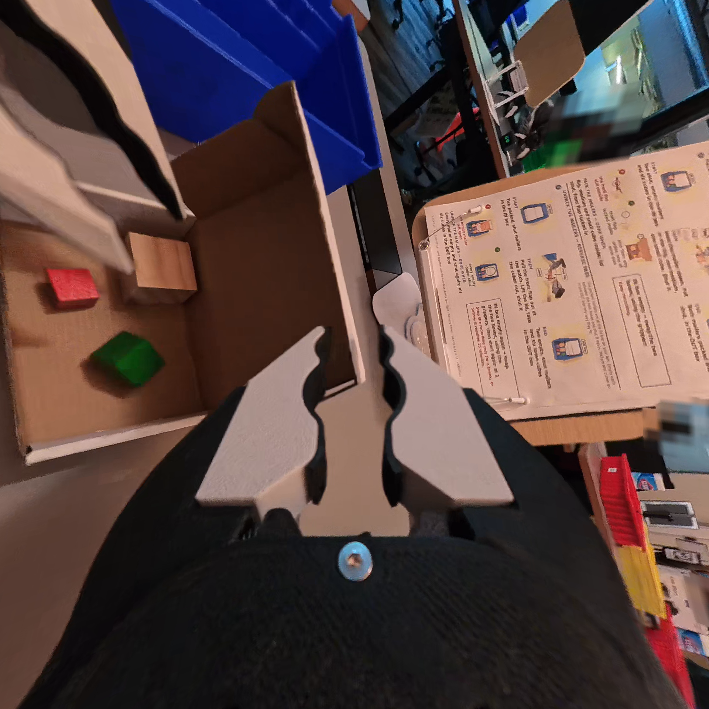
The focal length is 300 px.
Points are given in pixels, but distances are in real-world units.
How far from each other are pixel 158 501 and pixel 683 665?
238.1cm

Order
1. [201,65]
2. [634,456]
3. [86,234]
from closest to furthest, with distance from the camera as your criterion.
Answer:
[86,234] < [201,65] < [634,456]

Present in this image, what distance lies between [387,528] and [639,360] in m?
0.353

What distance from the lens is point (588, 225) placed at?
35.8 cm

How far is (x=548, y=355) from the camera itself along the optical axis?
35.1cm

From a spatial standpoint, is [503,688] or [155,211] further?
[155,211]

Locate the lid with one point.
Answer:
(268,245)

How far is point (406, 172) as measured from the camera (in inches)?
95.95

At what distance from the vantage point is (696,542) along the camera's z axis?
16.000ft

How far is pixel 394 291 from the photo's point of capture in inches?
20.15

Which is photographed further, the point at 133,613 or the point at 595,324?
the point at 595,324

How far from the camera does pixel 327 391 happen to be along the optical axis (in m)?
0.171

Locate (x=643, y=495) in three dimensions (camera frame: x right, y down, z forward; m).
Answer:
(2.609, 1.268, 2.685)

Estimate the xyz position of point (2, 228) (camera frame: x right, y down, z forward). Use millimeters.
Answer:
(-220, -79, 186)

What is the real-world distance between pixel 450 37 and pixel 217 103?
2.188 m

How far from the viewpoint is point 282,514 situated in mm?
59

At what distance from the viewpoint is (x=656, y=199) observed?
1.133ft

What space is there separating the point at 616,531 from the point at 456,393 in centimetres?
188.4
